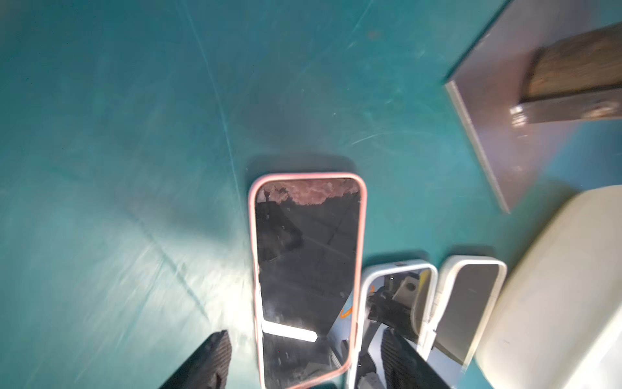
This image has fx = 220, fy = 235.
Give me the depth of the pink-cased phone at column 306, row 269. In centimeters, please. 15
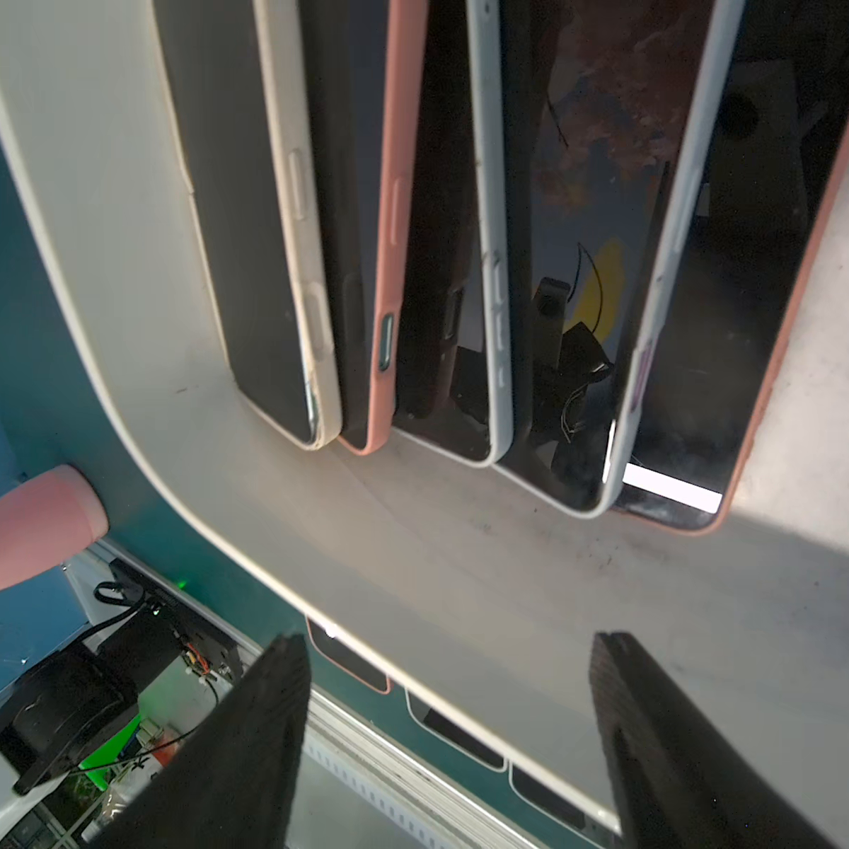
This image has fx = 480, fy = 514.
Give me the depth of the salmon-pink case at column 739, row 294. In centimeters, please. 13
